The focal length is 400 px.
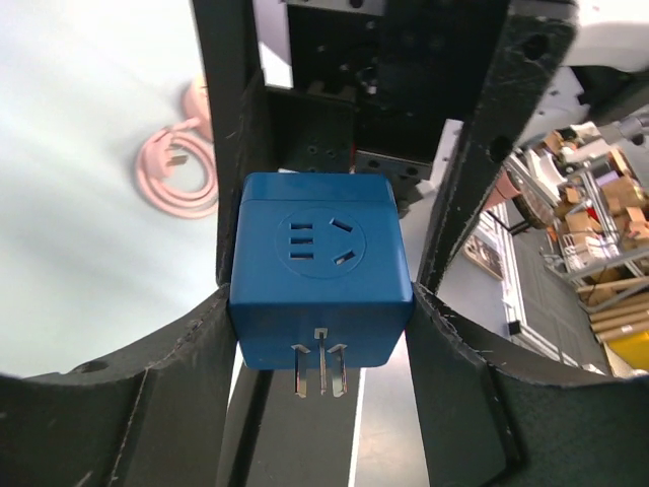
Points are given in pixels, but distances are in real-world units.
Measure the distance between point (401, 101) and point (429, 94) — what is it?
0.041ft

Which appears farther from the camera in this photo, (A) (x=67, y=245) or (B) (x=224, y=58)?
(A) (x=67, y=245)

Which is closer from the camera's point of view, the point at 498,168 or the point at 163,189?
the point at 498,168

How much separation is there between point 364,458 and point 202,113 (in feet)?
1.49

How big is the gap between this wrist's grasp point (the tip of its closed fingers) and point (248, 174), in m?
0.06

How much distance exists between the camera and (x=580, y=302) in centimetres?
423.0

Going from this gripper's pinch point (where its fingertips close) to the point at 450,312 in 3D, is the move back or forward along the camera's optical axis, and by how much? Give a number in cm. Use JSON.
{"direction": "back", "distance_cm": 3.9}

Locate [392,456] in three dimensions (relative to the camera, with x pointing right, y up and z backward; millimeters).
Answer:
(79, -256, -481)

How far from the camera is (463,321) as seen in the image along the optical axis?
103mm

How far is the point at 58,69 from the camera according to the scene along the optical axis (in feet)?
1.33

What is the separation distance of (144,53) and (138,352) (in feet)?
1.71

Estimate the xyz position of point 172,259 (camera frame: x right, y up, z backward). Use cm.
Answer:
(-15.8, -1.3, -40.1)

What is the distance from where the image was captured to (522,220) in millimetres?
2060

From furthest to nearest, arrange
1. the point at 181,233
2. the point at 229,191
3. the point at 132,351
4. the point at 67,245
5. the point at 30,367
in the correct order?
the point at 181,233 > the point at 67,245 > the point at 30,367 > the point at 229,191 > the point at 132,351

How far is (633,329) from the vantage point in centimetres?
380.0

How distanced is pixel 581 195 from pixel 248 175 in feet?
17.15

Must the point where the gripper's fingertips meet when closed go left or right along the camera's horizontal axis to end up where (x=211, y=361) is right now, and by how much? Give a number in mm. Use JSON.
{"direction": "left", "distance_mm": 30}

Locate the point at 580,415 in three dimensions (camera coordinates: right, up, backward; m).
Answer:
(0.032, -0.021, -0.049)

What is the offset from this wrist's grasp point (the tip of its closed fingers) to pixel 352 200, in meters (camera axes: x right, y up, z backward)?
(0.011, 0.036, -0.006)

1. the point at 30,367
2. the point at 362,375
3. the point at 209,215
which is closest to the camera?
the point at 30,367

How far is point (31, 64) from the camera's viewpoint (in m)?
0.39

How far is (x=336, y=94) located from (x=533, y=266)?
13.424 feet

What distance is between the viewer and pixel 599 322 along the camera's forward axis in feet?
13.34

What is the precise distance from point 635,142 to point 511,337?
53.2 cm

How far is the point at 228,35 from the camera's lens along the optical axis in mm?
142

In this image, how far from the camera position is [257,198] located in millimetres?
153
